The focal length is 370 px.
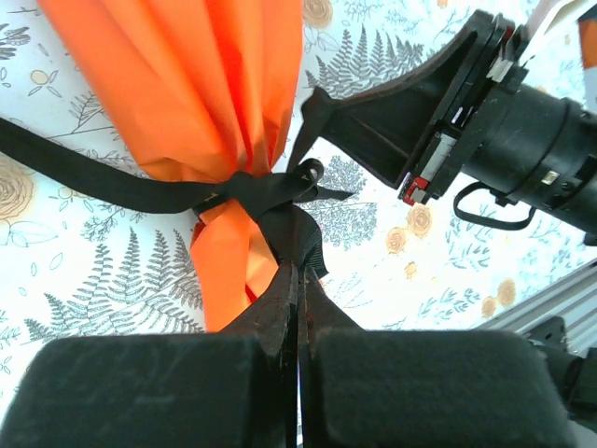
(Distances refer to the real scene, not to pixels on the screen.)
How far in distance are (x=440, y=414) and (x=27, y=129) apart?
0.943 feet

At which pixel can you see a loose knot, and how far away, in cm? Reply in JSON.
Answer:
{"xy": [265, 191], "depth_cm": 21.5}

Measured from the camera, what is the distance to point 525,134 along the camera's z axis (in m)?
0.183

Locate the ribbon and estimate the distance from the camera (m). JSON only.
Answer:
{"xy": [94, 182], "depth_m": 0.251}

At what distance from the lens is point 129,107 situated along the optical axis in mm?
208

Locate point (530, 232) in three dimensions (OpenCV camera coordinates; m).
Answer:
(0.318, 0.011, 0.489)

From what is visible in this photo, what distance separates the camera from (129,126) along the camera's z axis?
21.5 centimetres

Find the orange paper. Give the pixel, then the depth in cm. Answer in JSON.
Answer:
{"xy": [186, 75], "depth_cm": 20.7}

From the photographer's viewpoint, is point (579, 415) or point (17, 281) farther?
point (579, 415)

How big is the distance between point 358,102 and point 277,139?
63 mm

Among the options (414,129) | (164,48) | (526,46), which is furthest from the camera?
(414,129)

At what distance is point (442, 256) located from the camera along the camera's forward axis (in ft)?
1.352

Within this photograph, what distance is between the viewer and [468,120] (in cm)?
18.7

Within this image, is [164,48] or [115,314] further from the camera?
[115,314]

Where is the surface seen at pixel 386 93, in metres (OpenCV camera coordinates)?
(0.053, -0.076, 0.212)

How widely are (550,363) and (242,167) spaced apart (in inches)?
16.87

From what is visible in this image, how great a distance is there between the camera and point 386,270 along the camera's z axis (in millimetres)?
375

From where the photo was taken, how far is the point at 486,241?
0.448 metres

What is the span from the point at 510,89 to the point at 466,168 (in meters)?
0.053

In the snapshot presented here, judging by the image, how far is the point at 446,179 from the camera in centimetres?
20.2
